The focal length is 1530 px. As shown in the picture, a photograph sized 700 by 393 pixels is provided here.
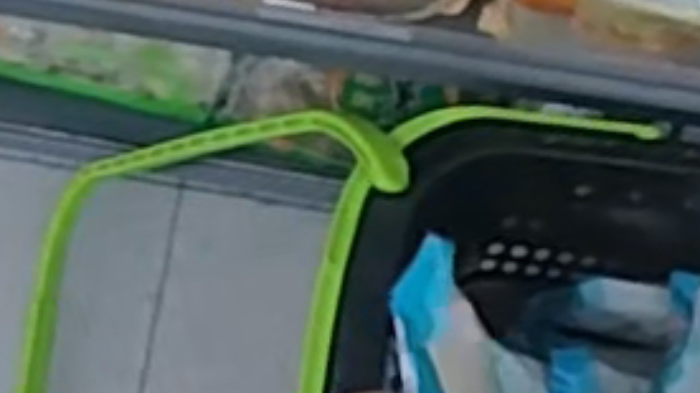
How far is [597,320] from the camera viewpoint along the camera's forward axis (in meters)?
1.217

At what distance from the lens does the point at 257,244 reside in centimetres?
143.2

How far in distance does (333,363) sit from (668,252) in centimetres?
36.7

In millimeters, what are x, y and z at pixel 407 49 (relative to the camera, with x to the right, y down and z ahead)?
(38, -97, 1008)

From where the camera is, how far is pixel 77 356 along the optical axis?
139.5 cm

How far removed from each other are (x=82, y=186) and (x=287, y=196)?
0.189m

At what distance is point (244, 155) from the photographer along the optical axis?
141.9 cm

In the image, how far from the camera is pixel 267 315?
1.437 metres

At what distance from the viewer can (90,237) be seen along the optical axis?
1.399 metres

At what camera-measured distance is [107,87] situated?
4.165ft

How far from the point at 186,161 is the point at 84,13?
323mm

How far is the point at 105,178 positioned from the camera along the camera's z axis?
138.4 centimetres

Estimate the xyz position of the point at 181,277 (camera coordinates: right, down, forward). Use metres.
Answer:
(-0.156, 0.075, 1.421)

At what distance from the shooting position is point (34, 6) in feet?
3.694

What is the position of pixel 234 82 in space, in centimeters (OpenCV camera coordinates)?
(-9.4, -9.3, 124.7)
